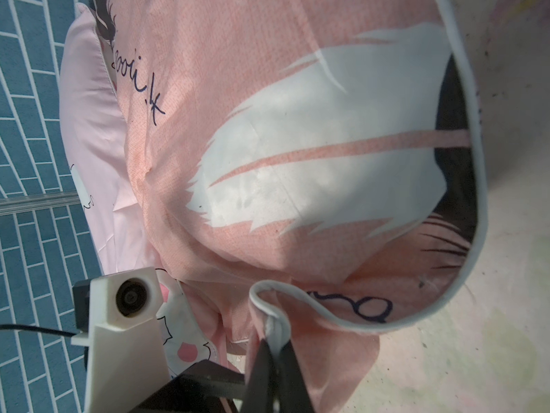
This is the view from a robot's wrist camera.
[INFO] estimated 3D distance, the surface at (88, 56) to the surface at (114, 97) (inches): 3.5
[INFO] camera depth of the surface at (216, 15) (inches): 4.6
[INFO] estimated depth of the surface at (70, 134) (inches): 16.5
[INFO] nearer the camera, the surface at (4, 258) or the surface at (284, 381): surface at (284, 381)
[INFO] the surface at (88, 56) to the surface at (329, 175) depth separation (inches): 11.5
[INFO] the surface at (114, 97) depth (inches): 14.9
